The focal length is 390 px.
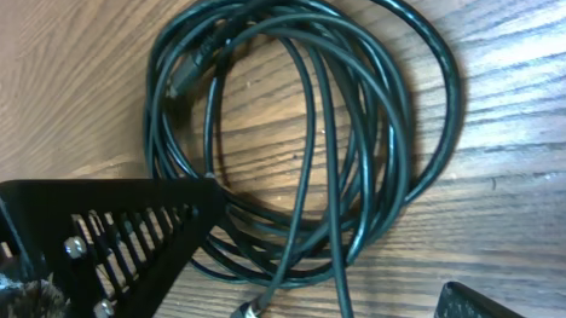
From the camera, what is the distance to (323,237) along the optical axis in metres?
0.155

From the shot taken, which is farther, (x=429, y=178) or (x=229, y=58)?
(x=229, y=58)

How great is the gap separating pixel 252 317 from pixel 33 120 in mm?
295

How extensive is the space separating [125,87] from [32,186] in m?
0.161

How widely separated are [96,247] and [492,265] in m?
0.128

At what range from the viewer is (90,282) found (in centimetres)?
11.1

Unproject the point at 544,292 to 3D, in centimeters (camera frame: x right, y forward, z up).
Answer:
(7.9, 12.6, -4.1)

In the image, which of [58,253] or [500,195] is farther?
[500,195]

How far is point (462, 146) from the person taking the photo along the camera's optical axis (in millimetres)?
137

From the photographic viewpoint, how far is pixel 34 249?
0.100 meters

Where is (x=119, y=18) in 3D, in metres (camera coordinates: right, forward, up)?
(-0.109, 0.250, 0.093)

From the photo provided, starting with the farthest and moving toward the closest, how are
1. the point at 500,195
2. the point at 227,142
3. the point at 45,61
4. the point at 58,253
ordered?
the point at 45,61 > the point at 227,142 > the point at 500,195 > the point at 58,253

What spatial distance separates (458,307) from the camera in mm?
91

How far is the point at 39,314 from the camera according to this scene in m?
0.084

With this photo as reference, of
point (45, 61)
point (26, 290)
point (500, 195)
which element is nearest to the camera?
point (26, 290)

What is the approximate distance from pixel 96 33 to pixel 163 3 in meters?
0.078

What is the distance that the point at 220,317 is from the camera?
0.211 meters

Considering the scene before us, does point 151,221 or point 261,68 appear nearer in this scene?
point 151,221

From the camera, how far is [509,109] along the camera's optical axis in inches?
5.04

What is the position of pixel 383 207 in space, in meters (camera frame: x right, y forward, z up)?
(0.035, 0.143, -0.017)

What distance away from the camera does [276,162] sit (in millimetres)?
182

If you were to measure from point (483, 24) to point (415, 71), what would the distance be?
0.081 ft
